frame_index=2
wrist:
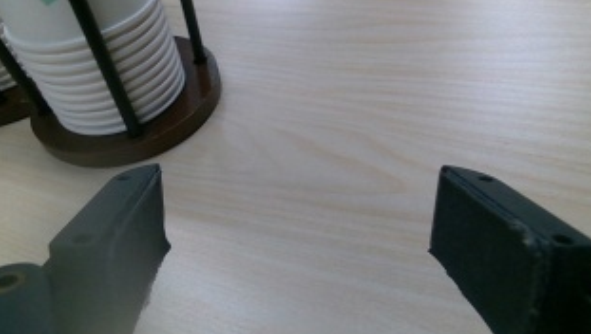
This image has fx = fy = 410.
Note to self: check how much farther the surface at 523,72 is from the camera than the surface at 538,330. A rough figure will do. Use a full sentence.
From the viewpoint, the surface at 523,72 is farther than the surface at 538,330 by approximately 15 centimeters.

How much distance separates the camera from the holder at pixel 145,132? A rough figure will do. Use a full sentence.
In camera coordinates, the holder at pixel 145,132 has a depth of 20 centimeters.

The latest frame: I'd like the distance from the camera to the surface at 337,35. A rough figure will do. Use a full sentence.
The depth of the surface at 337,35 is 26 centimeters.

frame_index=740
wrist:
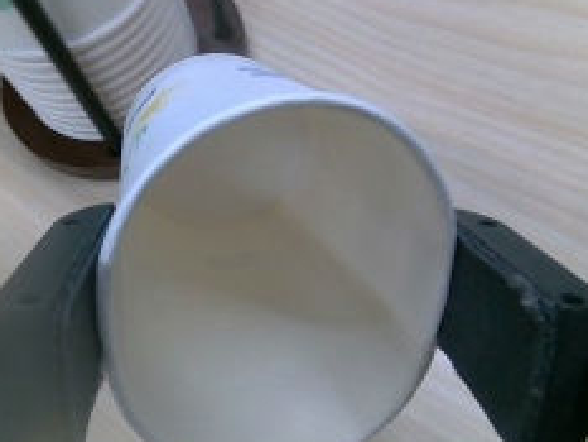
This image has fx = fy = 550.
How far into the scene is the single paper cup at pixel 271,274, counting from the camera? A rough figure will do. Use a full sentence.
Seen from the camera, the single paper cup at pixel 271,274 lies at a depth of 14 centimeters.

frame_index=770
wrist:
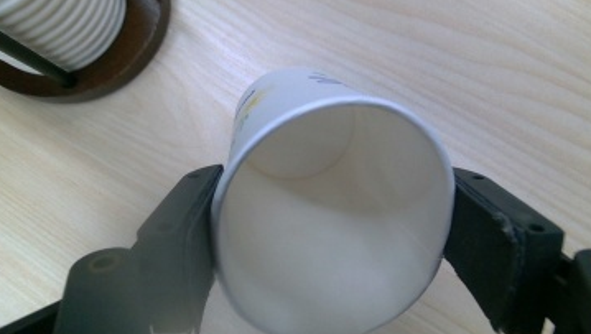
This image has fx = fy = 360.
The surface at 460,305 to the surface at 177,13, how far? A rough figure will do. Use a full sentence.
The 3D distance between the surface at 460,305 and the surface at 177,13 comes to 21 centimeters.

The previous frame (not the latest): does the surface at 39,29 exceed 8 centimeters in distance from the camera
Yes

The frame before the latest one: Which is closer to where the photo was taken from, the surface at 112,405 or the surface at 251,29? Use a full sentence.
For the surface at 112,405 versus the surface at 251,29, closer to the camera is the surface at 112,405.

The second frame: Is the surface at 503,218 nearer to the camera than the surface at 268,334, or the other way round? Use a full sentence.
Between the surface at 268,334 and the surface at 503,218, the one closer to the camera is the surface at 268,334.

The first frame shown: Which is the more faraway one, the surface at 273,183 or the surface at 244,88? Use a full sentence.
Of the pair the surface at 273,183 and the surface at 244,88, the one farther out is the surface at 244,88.

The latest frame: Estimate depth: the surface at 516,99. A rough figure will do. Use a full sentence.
The surface at 516,99 lies at roughly 19 centimeters from the camera.

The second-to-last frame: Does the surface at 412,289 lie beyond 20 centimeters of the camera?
No

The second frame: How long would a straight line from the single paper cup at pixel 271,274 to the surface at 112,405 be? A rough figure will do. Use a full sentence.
The straight-line distance between the single paper cup at pixel 271,274 and the surface at 112,405 is 8 centimeters.

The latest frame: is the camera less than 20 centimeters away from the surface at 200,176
Yes

